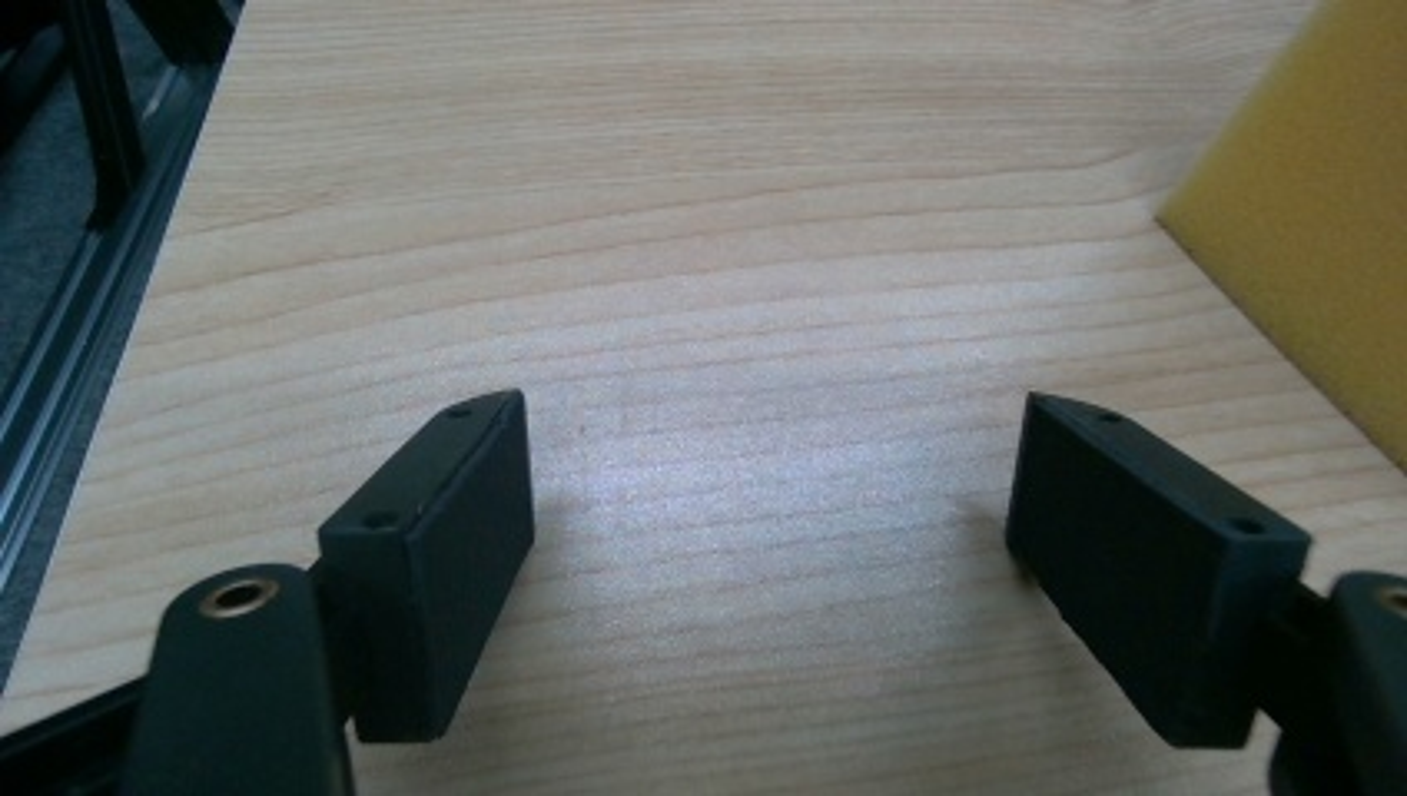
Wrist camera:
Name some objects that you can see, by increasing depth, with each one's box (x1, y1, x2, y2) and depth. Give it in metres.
- black metal frame: [1005, 395, 1407, 796]; 0.073 m
- yellow sponge: [1161, 0, 1407, 468]; 0.111 m
- black metal frame: [0, 0, 232, 590]; 1.095 m

